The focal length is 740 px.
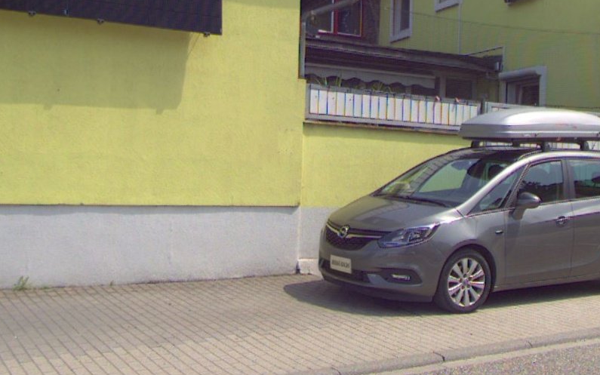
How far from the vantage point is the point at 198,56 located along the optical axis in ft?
27.9

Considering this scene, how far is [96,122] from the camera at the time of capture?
803 cm

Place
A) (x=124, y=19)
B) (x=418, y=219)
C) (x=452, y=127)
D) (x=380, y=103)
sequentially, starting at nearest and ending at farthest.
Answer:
(x=418, y=219), (x=124, y=19), (x=452, y=127), (x=380, y=103)

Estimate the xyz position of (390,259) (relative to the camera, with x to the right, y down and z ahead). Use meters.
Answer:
(0.89, 0.68, 7.34)

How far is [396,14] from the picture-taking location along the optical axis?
1917 centimetres

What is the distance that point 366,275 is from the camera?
742 centimetres

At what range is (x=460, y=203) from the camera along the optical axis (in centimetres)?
762

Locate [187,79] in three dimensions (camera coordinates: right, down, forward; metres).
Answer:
(-1.30, -1.20, 8.49)

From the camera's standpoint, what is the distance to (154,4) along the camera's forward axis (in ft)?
26.4

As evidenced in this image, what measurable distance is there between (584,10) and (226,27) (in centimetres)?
695

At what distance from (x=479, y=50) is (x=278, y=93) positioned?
7.62 metres

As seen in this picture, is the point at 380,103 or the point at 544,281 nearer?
the point at 544,281

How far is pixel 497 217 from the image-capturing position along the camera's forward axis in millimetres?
7752

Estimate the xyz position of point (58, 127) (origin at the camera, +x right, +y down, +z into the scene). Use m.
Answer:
(-2.57, -0.61, 7.81)

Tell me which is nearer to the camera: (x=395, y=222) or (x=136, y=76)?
(x=395, y=222)

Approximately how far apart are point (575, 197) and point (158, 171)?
4.66m

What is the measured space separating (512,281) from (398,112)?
265 centimetres

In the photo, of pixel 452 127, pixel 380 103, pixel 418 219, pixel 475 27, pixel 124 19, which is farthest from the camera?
pixel 475 27

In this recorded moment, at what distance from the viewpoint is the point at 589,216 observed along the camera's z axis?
842cm

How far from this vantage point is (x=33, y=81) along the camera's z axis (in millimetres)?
7707

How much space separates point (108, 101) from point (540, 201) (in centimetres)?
481

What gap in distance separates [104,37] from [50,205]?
1840 millimetres

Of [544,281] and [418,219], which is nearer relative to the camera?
[418,219]
